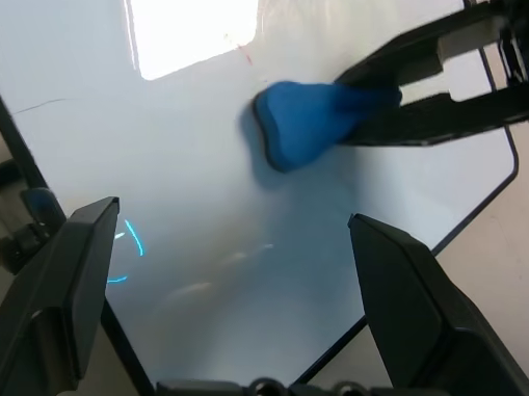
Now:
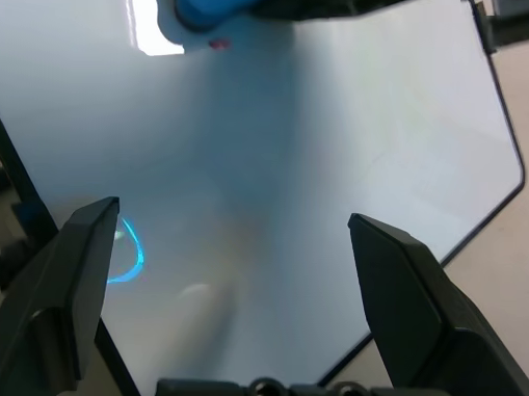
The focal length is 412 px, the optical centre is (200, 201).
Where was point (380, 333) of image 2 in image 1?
on the gripper
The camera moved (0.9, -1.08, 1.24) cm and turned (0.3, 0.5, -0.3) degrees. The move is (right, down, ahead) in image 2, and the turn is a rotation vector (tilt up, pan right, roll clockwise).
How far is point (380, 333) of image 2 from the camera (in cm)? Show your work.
In image 1: it moves with the camera, so can't triangulate
Depth ≈ 10.2 cm
